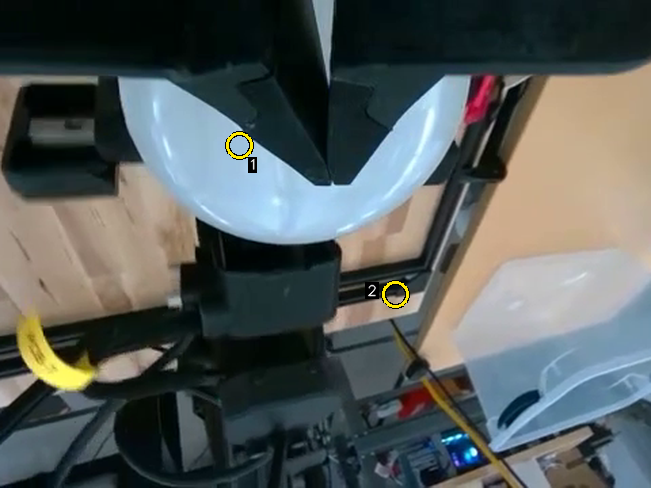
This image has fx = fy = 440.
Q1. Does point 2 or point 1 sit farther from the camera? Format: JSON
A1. {"value": "point 2"}

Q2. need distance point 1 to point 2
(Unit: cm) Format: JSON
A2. {"value_cm": 63.2}

